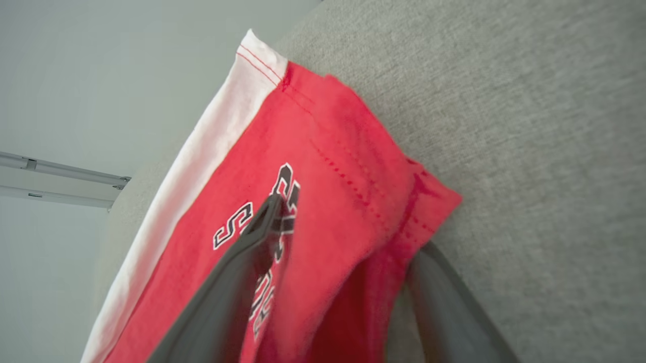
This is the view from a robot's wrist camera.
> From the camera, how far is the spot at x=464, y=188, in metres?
The camera is 0.079 metres from the spot at x=464, y=188.
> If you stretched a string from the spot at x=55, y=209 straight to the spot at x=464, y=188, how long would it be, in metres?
Just about 1.146 metres.
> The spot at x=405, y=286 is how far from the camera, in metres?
Somewhere near 0.080 metres.
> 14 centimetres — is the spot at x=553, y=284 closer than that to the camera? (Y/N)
Y
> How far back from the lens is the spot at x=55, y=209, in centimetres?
76.5 centimetres from the camera.
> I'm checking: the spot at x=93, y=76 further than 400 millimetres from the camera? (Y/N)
Y
